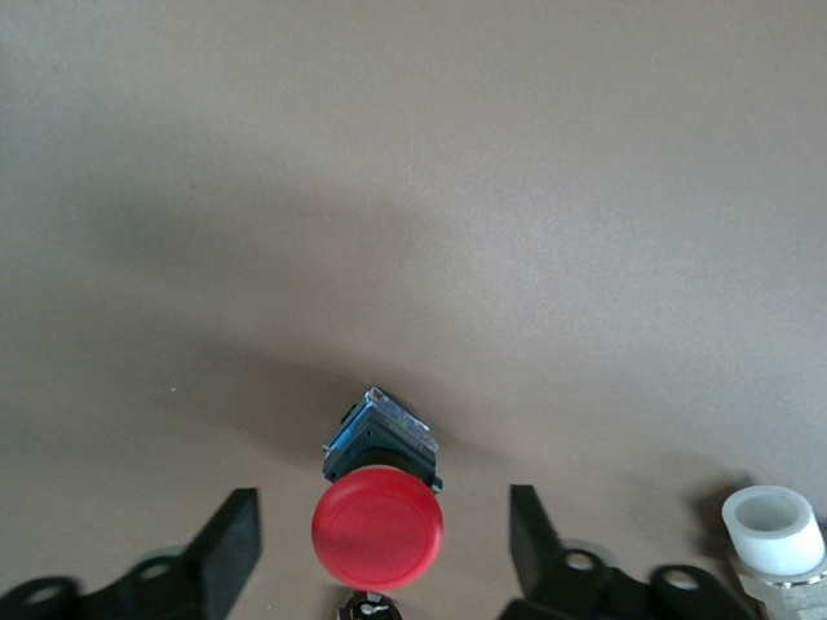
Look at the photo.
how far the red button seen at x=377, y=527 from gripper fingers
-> 2.4 centimetres
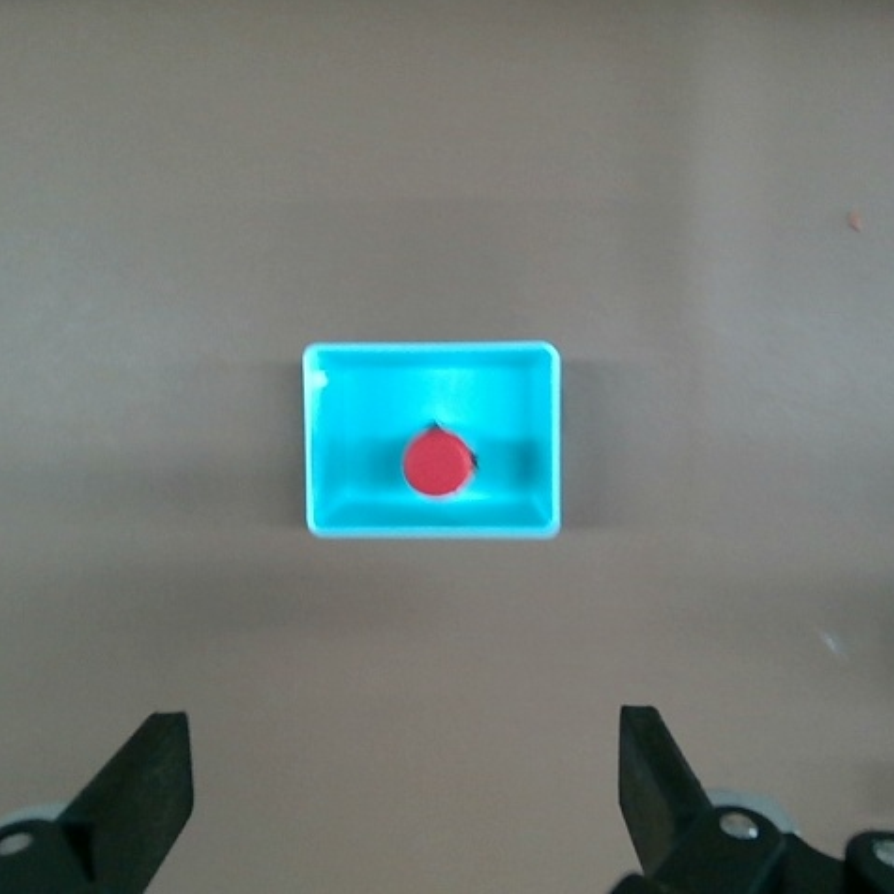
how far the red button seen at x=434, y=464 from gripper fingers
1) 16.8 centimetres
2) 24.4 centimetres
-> 2) 24.4 centimetres
